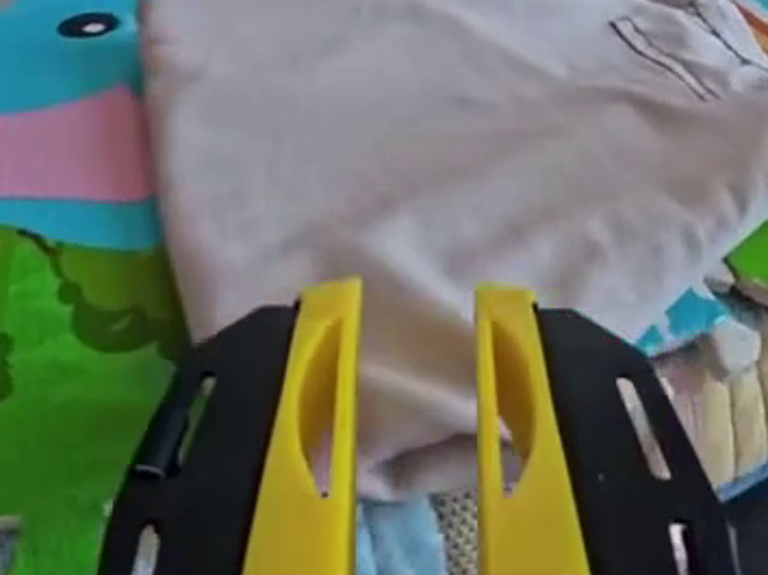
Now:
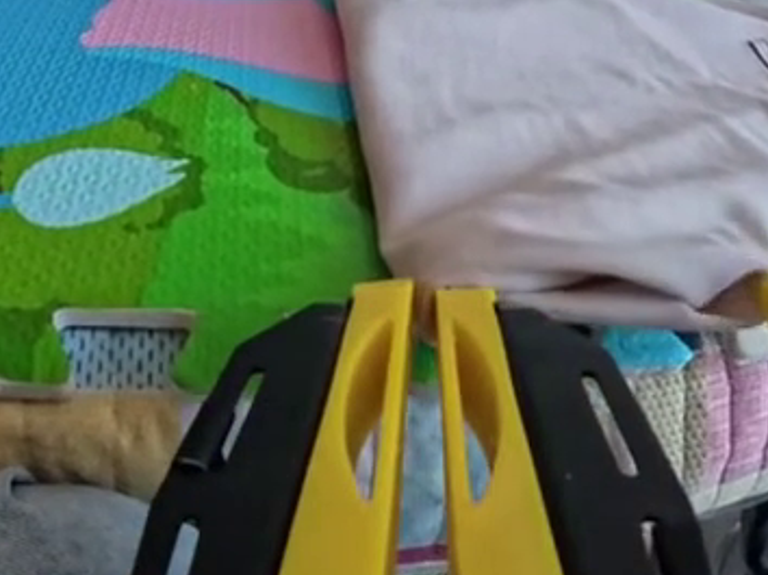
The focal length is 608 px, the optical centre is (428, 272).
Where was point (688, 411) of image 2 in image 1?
hidden
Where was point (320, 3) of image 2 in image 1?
[130, 93]
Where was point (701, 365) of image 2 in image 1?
hidden
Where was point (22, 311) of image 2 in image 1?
out of view
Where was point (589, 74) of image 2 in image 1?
[419, 121]
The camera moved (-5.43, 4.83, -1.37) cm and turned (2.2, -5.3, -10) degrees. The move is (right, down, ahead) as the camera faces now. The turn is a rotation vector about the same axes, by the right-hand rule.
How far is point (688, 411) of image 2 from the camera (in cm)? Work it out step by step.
Same point in image 1: hidden, so can't triangulate
Depth ≈ 25.0 cm
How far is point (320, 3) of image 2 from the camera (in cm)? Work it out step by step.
Same point in image 1: (130, 93)
Lens distortion: too large to triangulate
Depth ≈ 35.1 cm
